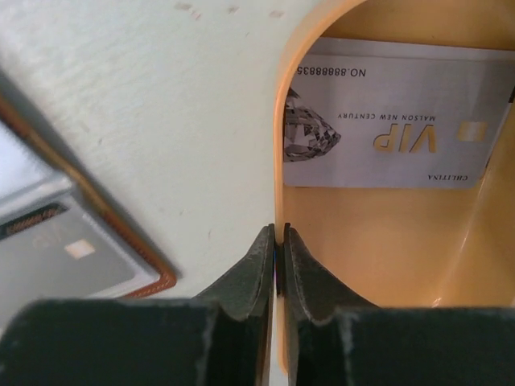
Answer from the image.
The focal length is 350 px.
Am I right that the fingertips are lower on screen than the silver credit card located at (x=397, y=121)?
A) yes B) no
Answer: A) yes
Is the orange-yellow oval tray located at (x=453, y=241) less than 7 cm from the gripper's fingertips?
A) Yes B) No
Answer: B) No
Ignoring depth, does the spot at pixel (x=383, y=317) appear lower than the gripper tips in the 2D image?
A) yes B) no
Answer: A) yes
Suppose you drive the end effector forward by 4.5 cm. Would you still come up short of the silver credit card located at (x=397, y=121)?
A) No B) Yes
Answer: A) No
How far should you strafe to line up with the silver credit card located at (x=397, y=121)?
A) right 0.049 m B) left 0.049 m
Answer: A) right 0.049 m
